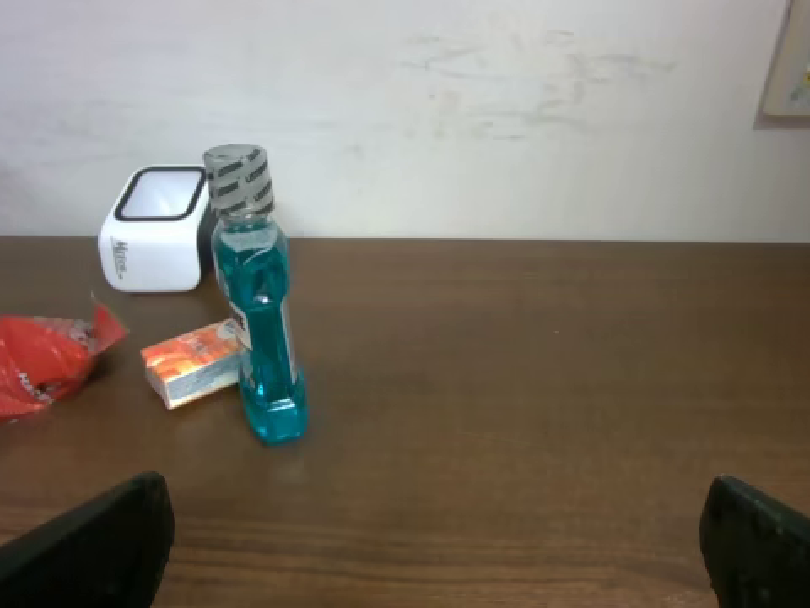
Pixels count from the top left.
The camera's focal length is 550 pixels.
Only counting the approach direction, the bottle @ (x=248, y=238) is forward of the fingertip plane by 20cm.
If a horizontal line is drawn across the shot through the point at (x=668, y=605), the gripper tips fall above it.
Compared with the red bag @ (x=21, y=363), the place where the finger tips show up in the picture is lower.
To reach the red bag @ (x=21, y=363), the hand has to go left.
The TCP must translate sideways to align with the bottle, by 10cm left.
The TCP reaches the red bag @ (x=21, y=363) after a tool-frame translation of 27cm left, 11cm down and 23cm forward.
